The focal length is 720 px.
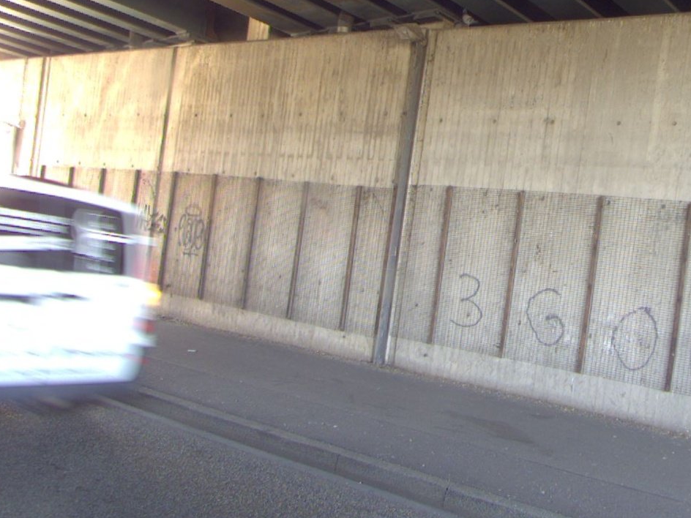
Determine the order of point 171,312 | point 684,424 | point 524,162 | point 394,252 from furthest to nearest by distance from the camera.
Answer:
point 394,252 → point 524,162 → point 684,424 → point 171,312

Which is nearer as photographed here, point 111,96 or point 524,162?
point 524,162

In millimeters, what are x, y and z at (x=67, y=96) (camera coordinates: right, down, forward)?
(-5397, -3092, 15795)

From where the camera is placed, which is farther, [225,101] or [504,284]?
[225,101]

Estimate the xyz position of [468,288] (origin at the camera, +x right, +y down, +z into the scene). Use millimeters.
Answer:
(1583, 364, 9133)

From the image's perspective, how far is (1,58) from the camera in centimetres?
2015

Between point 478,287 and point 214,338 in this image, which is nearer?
point 478,287

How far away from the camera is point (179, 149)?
1330 centimetres

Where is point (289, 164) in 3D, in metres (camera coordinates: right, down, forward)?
(-0.81, -1.39, 11.48)

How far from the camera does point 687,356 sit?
7.25m

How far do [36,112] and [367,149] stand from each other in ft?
29.8

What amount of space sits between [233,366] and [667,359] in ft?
16.6

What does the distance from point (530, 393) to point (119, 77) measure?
1012 centimetres

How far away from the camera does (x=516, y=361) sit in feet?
28.1

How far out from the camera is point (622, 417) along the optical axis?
764cm

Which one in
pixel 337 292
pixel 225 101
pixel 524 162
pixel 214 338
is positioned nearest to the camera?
pixel 524 162

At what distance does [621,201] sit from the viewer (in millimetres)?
7871

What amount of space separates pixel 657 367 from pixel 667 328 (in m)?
0.43

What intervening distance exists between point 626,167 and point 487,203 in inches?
73.0

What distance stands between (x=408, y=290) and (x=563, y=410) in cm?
274

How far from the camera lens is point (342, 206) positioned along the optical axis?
10.7 meters

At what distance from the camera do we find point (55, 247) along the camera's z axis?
5.26 meters

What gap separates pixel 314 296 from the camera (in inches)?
430
